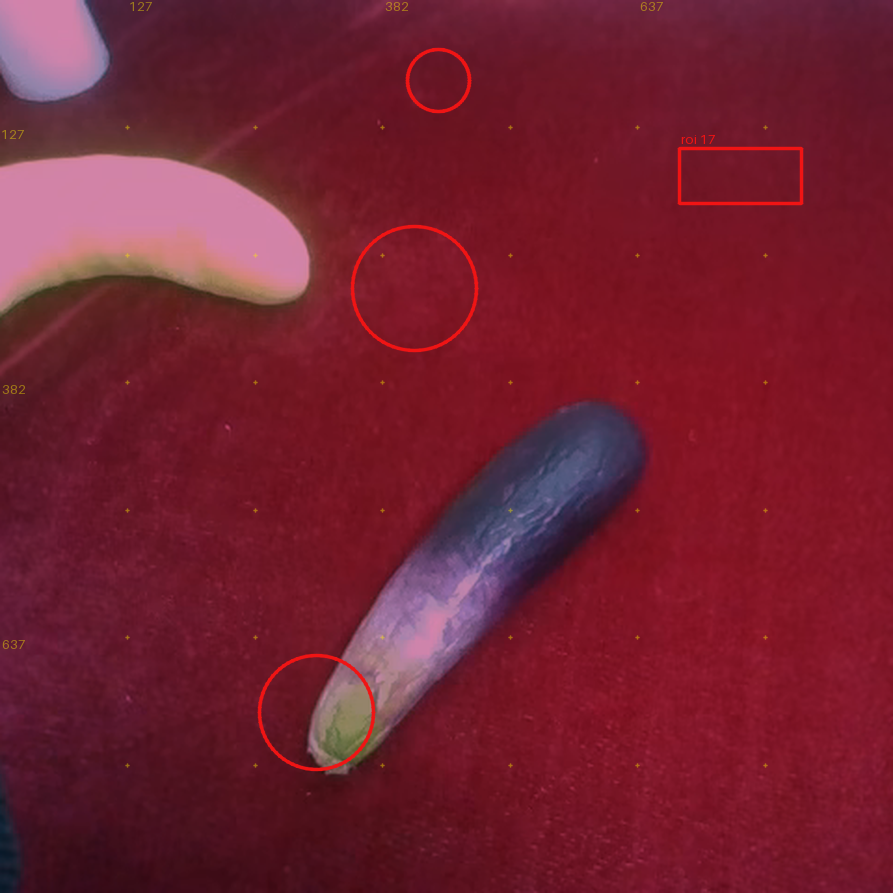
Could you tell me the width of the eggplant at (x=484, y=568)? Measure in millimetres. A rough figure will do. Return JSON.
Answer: {"answer_mm": 35}
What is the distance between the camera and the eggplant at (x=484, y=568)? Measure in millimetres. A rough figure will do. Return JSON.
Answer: {"answer_mm": 363}
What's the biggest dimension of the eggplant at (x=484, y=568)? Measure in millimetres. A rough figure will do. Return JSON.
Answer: {"answer_mm": 146}
